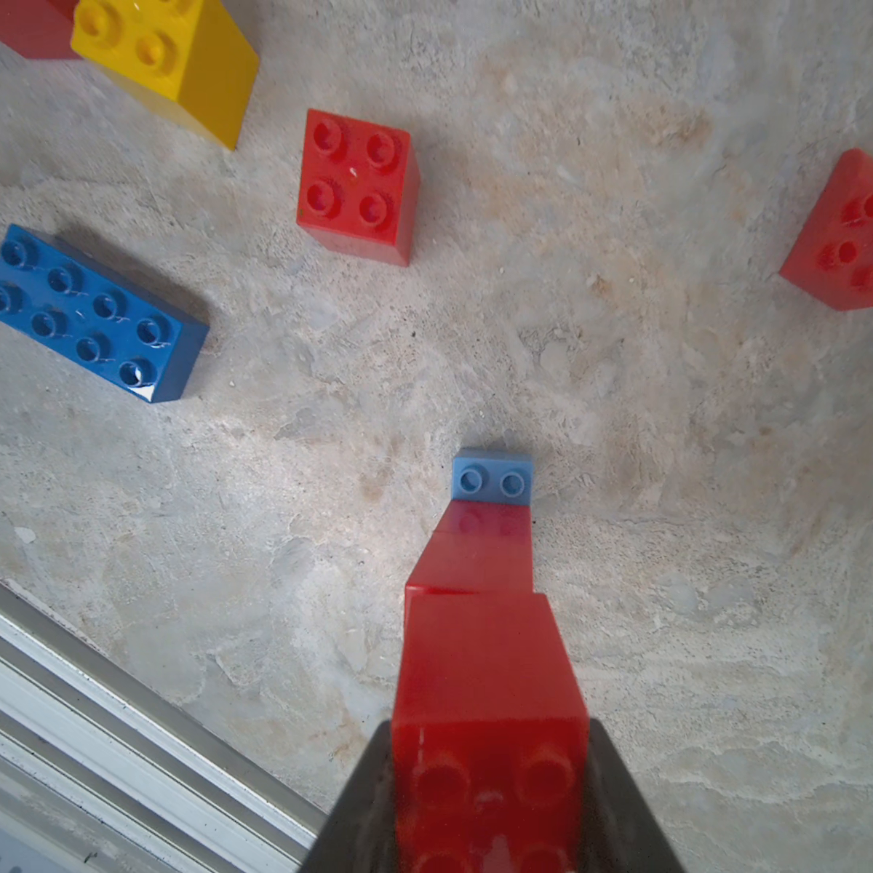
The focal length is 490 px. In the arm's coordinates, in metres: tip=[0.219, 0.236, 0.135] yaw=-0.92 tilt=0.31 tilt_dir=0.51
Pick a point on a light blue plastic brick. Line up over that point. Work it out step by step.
Light blue plastic brick: pixel (491, 474)
Going straight down, the gripper lands at: (491, 738)
Error right in the picture ≈ 0.004 m
Error up in the picture ≈ 0.030 m
Picture right, in the arm's axes = (cos(yaw), sin(yaw)) = (cos(-0.92), sin(-0.92)) = (0.606, -0.796)
Picture up, in the arm's axes = (-sin(yaw), cos(yaw)) = (0.796, 0.606)
Move = error right * picture right + error up * picture up = 0.004 * (0.606, -0.796) + 0.030 * (0.796, 0.606) = (0.026, 0.015) m
Target = tip + move = (0.219, 0.236) + (0.026, 0.015) = (0.245, 0.251) m
Distance to move = sqrt(0.026^2 + 0.015^2) = 0.030 m
Already lined up (within 0.02 m)? 0.030 >= 0.02, so no
